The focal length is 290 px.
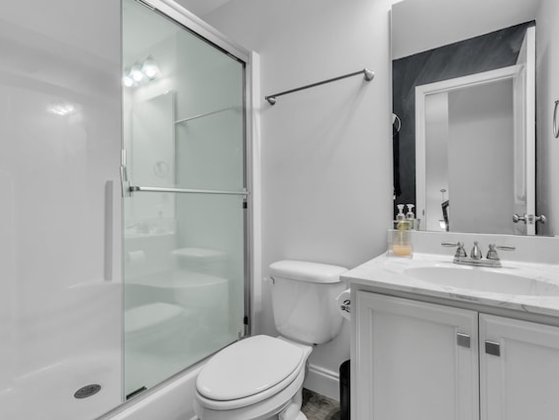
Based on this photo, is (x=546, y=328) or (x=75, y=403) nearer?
(x=546, y=328)

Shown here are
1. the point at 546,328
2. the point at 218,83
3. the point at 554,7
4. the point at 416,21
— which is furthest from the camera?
the point at 218,83

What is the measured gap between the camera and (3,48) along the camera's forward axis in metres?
1.24

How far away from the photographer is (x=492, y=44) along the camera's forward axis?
1144 millimetres

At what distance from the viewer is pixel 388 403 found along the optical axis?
89 cm

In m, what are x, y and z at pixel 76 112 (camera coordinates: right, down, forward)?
(-0.98, -0.47, 1.44)

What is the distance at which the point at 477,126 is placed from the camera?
1188 mm

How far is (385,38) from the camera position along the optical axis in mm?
1382

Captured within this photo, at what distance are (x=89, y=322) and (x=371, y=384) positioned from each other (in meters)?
1.37

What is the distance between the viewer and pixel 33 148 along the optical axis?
4.34ft

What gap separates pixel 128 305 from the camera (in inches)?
52.8

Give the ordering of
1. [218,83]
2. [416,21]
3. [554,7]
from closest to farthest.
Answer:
[554,7], [416,21], [218,83]

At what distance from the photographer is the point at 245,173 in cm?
186

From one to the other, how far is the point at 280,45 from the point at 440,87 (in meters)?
0.99

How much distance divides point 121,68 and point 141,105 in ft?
0.55

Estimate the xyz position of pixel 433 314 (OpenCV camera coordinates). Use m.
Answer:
(0.45, 0.30, 0.81)

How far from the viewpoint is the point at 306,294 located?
4.74ft

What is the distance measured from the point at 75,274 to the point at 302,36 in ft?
5.79

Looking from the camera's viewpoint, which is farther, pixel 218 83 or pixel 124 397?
pixel 218 83

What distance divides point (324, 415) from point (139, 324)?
102cm

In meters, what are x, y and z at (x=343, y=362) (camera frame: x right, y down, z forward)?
(0.35, 0.81, 1.52)

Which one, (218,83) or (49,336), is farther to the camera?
(218,83)

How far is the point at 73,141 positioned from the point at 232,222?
2.94 feet
